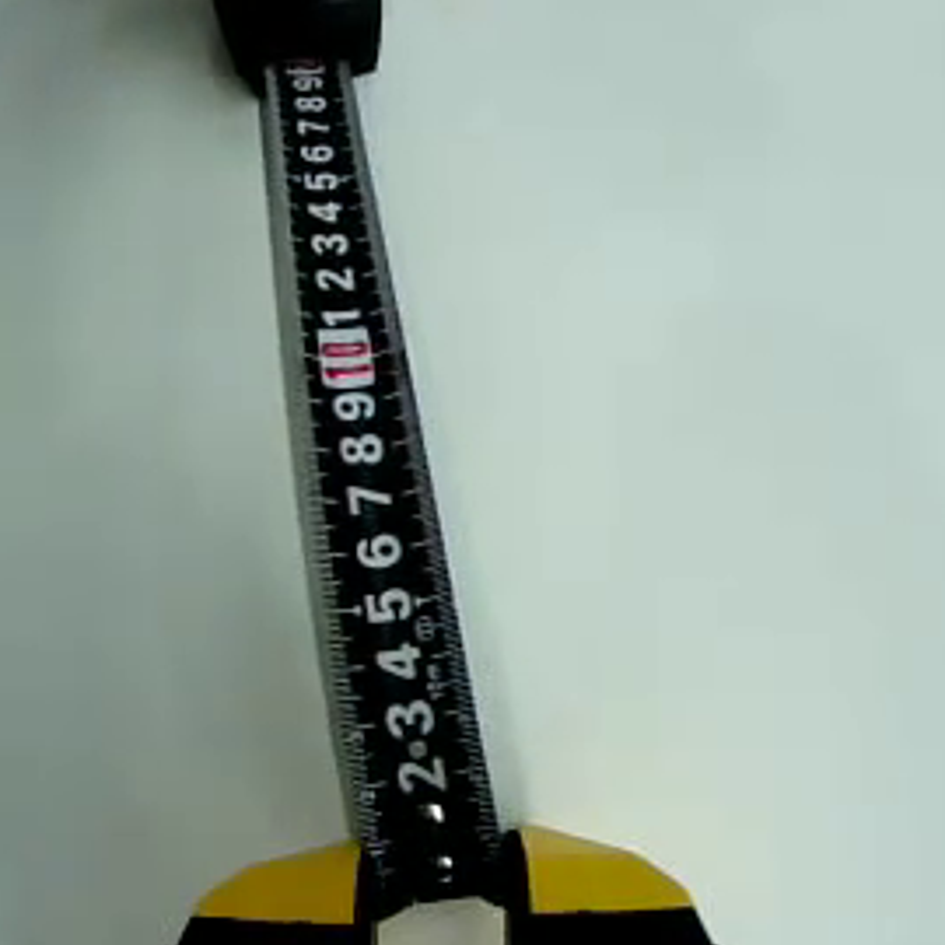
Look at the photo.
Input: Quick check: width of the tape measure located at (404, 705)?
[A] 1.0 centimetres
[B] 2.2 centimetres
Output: [B] 2.2 centimetres
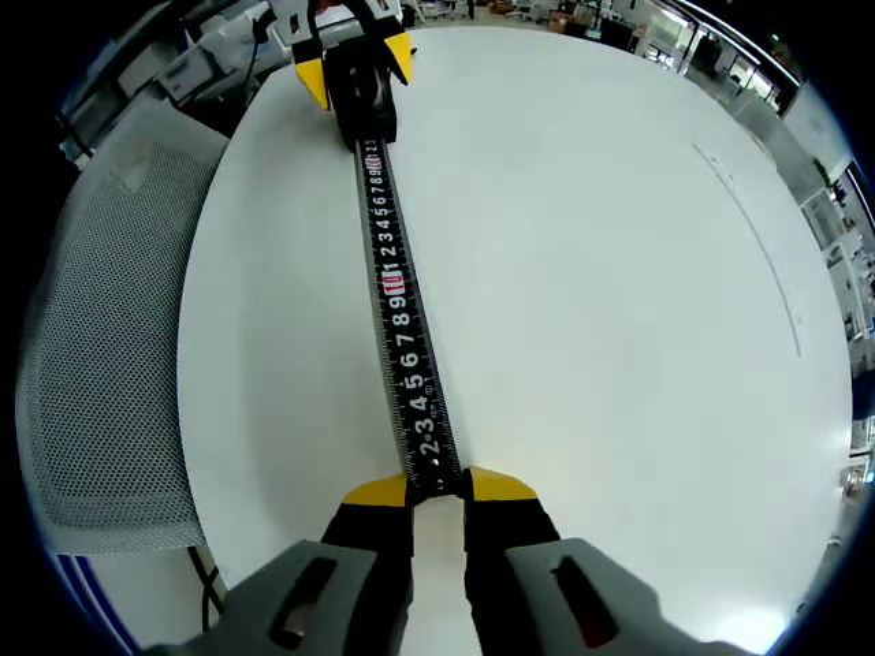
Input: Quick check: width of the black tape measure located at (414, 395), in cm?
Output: 2.3 centimetres.
